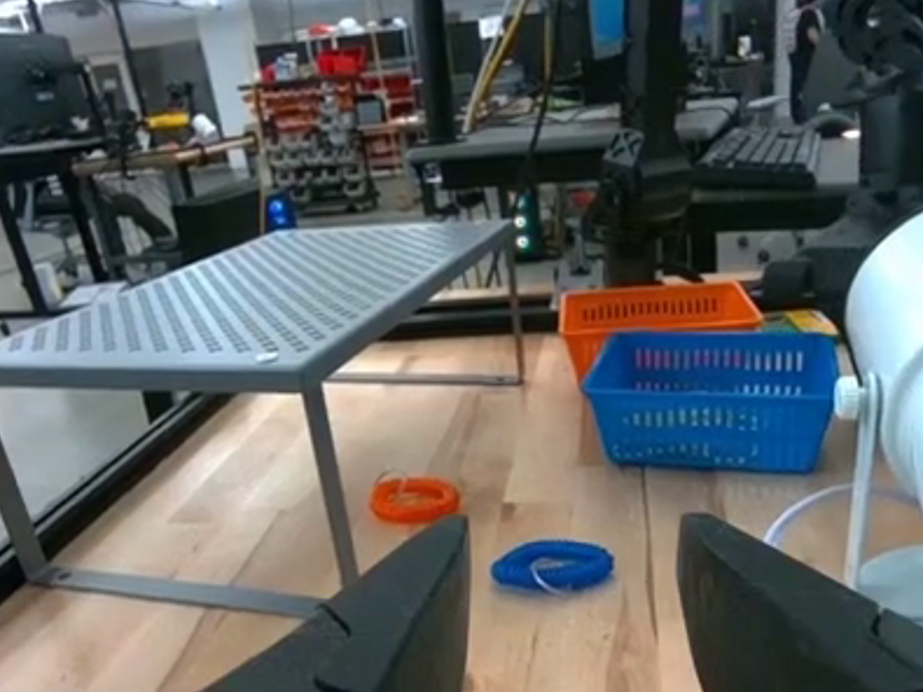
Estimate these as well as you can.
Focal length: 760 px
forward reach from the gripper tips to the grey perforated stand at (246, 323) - 0.289 m
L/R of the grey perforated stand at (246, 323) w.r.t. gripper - left
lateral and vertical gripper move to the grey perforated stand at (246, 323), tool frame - 0.148 m left, 0.037 m down
